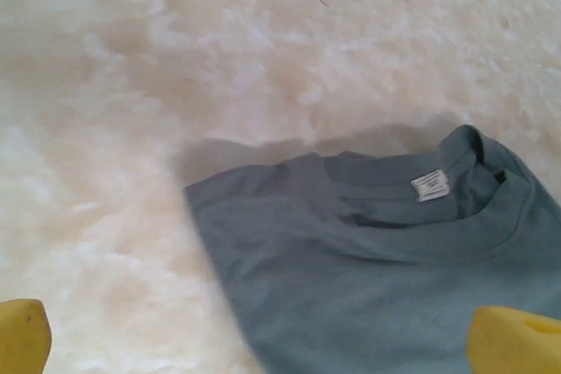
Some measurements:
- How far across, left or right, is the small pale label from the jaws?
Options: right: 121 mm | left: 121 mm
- right: 121 mm
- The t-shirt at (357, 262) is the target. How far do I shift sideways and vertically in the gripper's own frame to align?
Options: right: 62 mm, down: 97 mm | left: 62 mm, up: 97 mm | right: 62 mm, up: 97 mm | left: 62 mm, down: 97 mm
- right: 62 mm, down: 97 mm
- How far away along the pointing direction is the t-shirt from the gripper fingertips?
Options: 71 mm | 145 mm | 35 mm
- 145 mm
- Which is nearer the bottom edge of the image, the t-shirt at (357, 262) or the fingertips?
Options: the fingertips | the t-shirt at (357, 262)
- the fingertips
